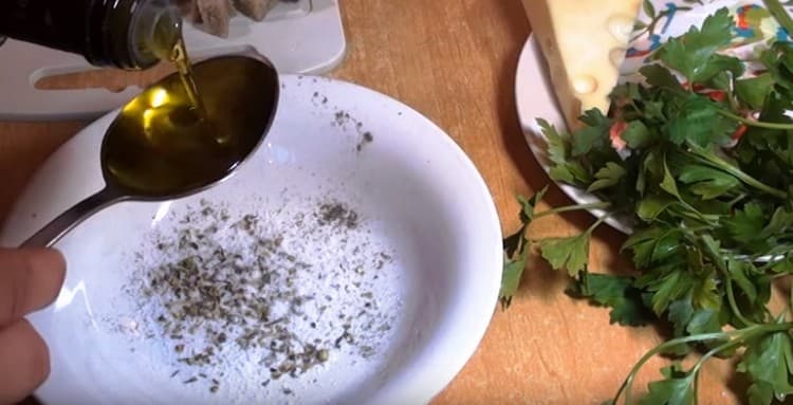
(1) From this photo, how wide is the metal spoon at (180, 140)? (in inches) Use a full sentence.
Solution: The real width of the metal spoon at (180, 140) is roughly 1.8 inches.
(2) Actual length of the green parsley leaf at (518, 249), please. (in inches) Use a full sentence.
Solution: The real-world length of the green parsley leaf at (518, 249) comes to approximately 1.9 inches.
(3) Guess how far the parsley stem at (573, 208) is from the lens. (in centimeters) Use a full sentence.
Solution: Looking through the camera, the parsley stem at (573, 208) is about 54.2 centimeters away.
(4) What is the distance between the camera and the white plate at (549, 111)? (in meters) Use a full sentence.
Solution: In this image, the depth of the white plate at (549, 111) is roughly 0.580 meters.
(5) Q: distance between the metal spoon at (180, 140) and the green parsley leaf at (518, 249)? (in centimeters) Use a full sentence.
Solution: The actual distance between the metal spoon at (180, 140) and the green parsley leaf at (518, 249) is close to 14.0 centimeters.
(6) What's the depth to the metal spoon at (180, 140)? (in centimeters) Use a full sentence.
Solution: The metal spoon at (180, 140) has a depth from the camera of 54.5 centimeters.
